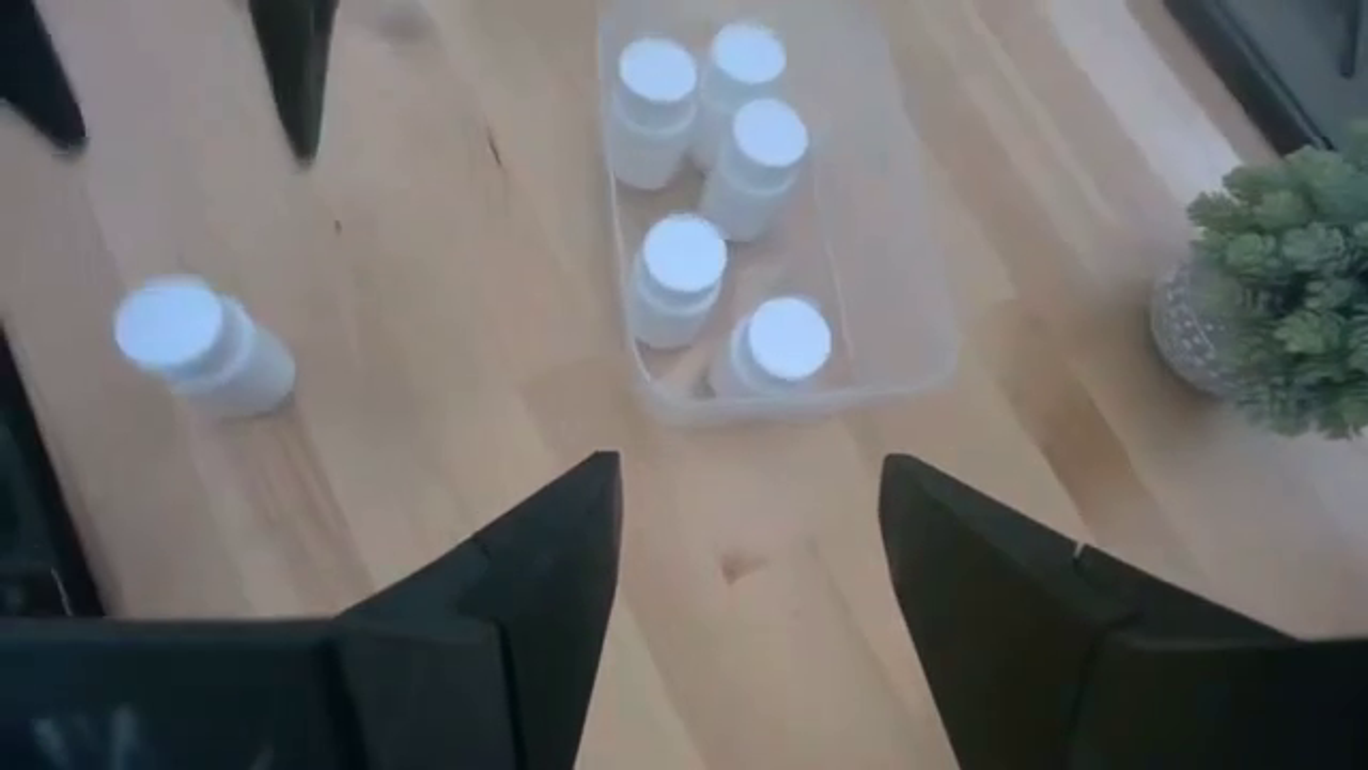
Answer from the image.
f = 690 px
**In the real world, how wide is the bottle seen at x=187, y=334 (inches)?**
about 1.6in

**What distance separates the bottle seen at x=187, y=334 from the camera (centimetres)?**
about 25.0cm

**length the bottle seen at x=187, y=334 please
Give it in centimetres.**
about 7.3cm

